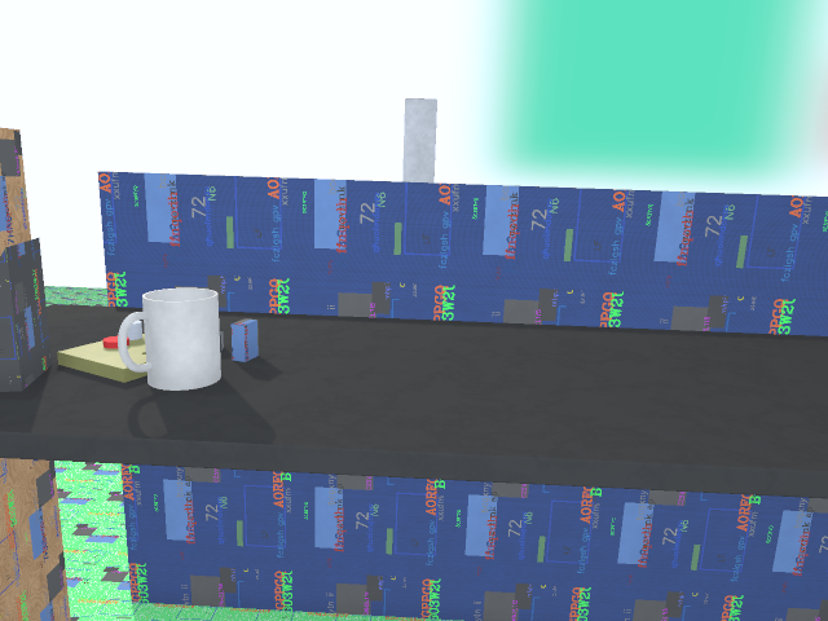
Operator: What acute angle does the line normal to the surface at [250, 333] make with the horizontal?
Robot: 0°
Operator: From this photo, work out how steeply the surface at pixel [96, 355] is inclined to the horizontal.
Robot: 2°
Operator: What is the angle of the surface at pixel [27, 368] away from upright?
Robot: 0°
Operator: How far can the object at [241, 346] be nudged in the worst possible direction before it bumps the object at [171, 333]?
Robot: 4.6 centimetres
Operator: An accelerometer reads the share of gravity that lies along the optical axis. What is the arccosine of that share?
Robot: 77°
